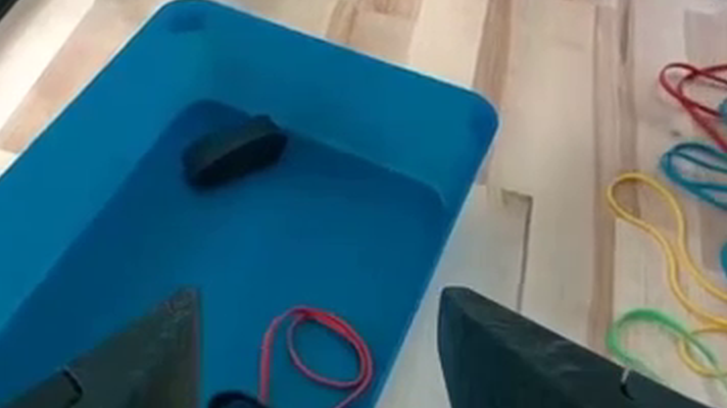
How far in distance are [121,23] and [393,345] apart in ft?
0.924

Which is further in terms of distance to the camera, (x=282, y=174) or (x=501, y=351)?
(x=282, y=174)

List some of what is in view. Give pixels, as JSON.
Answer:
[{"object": "red band", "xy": [307, 362]}]

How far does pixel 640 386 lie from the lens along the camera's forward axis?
0.076 m

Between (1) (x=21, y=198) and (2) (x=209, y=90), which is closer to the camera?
(1) (x=21, y=198)

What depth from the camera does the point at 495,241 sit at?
1.186 feet

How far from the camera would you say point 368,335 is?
31.9 cm

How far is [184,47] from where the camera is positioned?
36.5 cm

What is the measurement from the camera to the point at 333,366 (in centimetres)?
30.7

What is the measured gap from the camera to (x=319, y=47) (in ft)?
1.124

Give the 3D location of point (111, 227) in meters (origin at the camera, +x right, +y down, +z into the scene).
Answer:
(-0.133, 0.012, 0.334)

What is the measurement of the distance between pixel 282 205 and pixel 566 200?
15.6cm

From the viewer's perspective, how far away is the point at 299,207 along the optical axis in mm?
356

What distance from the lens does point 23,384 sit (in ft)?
0.922

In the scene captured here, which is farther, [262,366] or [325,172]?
[325,172]

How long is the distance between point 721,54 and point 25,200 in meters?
0.439

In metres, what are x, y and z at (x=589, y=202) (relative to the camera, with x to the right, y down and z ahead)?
(0.121, -0.001, 0.385)

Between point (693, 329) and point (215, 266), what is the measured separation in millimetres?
235
